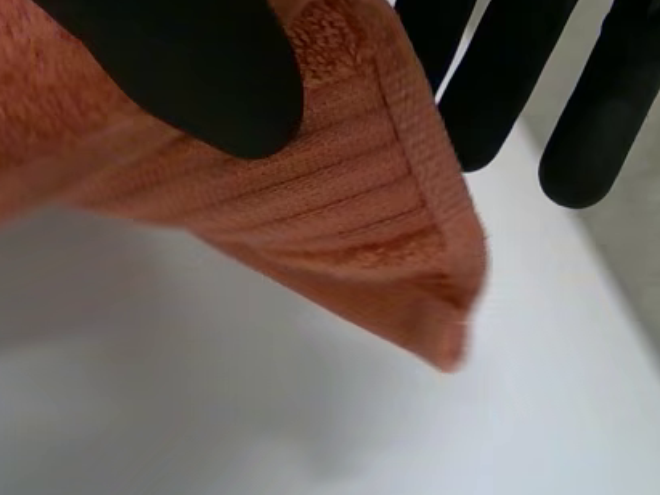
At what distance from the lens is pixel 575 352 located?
14.06 inches

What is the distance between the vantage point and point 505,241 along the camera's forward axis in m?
0.371

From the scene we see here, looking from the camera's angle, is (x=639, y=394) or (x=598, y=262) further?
(x=598, y=262)

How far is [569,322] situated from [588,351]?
0.067ft

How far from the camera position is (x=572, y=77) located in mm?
567

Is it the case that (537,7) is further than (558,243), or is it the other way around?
(558,243)

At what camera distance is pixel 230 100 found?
81mm

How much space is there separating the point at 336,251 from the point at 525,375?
19.4 centimetres

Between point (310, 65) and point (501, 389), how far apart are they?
0.203 m

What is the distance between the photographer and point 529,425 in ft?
0.882

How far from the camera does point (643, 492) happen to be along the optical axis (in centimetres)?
31.9

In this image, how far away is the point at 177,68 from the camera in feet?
0.244

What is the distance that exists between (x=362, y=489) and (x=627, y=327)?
36.1 centimetres

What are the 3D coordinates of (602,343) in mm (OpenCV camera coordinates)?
(177, 62, 403)

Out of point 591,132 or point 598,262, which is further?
point 598,262

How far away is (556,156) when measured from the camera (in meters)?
0.122

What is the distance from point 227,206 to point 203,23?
0.185 ft

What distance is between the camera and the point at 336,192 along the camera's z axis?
0.391 feet

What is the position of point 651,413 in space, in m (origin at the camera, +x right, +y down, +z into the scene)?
(0.206, 0.107, 0.400)

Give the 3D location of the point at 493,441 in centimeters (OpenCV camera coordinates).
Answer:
(6.2, 7.3, 24.2)

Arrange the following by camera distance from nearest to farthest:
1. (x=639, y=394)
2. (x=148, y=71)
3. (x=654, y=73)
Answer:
(x=148, y=71), (x=654, y=73), (x=639, y=394)

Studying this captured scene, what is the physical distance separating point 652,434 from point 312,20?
1.231 ft

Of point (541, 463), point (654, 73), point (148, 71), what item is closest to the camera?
point (148, 71)
